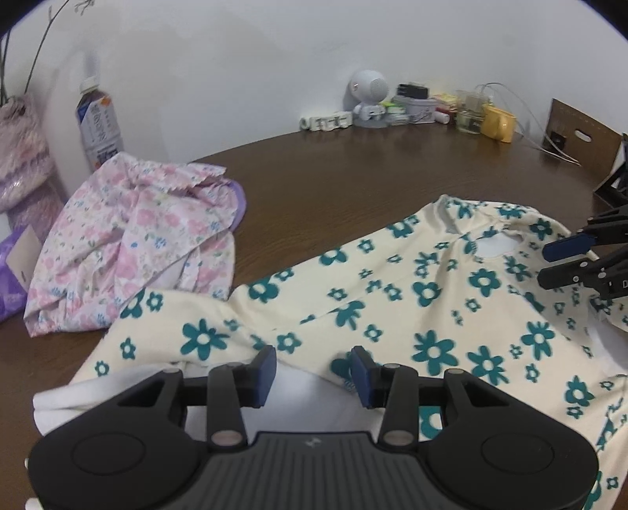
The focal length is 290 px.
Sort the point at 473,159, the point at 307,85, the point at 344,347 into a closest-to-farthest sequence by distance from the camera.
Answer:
the point at 344,347 → the point at 473,159 → the point at 307,85

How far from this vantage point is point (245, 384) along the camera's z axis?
97 mm

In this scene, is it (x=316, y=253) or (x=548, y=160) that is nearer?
(x=316, y=253)

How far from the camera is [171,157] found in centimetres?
44.8

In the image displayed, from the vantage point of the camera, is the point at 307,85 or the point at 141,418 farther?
the point at 307,85

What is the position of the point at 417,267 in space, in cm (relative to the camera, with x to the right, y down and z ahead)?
(8.4, -1.4, 23.0)

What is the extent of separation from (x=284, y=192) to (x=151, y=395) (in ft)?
1.009

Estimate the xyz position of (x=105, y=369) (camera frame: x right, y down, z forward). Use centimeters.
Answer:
(-14.5, 5.9, 15.9)

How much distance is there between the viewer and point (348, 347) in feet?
0.600

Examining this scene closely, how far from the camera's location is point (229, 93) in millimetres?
433

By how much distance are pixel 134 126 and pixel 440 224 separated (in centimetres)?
49.1

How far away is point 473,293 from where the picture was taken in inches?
8.41

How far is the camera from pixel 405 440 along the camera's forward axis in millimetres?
60

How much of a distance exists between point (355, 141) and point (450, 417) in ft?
1.675

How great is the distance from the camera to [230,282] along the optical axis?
0.232 m

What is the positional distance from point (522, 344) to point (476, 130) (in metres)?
0.637

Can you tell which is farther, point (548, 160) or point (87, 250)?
point (548, 160)

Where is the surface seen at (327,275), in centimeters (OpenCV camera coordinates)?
(1.0, -0.7, 22.8)

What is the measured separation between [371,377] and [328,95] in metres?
0.617

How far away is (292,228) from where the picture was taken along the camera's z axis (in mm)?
292

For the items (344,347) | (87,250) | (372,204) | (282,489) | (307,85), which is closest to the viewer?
(282,489)

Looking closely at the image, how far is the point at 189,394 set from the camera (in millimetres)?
89

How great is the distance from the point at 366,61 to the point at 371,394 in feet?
2.283
